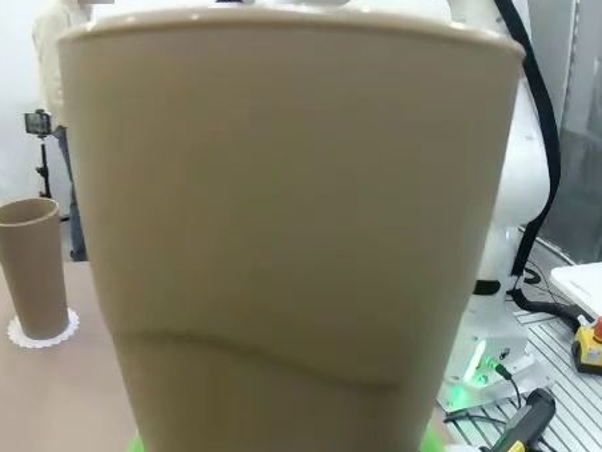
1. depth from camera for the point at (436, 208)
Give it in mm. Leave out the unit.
65
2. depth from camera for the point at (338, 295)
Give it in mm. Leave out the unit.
66
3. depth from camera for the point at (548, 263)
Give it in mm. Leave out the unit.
2835
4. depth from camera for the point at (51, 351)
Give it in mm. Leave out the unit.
514
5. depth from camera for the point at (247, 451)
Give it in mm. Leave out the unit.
78
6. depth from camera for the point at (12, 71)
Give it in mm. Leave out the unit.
2506
